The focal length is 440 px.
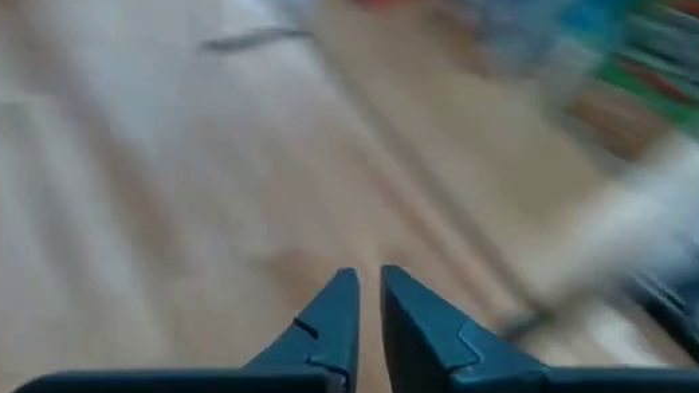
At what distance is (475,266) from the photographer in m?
0.39

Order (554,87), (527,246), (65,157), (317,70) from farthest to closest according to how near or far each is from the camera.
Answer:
(554,87)
(317,70)
(527,246)
(65,157)

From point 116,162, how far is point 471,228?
12.92 inches

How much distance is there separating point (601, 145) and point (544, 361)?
0.937ft

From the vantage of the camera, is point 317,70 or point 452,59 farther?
point 452,59

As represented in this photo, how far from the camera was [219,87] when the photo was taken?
452 mm

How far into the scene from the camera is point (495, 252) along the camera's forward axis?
0.40 m

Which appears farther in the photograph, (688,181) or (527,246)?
(688,181)

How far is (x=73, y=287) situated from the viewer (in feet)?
1.02

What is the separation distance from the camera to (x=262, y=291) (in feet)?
1.11

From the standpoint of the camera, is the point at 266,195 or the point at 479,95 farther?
the point at 479,95

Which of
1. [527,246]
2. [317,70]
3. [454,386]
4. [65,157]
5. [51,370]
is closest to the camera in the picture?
[454,386]

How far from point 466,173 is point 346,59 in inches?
7.67

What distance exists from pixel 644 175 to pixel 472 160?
0.683 feet

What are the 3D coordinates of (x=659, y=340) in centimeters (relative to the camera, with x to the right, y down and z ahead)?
(27.0, 12.5, 38.6)

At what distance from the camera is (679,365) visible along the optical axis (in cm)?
37.5

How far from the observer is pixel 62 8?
47.2 cm

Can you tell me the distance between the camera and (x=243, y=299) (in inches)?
13.09

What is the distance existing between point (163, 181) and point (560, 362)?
366 mm

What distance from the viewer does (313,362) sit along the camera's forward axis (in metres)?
0.06

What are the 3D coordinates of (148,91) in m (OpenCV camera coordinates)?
(-0.201, -0.105, 0.430)

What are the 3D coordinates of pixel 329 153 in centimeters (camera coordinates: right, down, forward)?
(-2.0, -4.2, 43.1)

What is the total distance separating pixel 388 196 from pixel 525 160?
0.557 ft
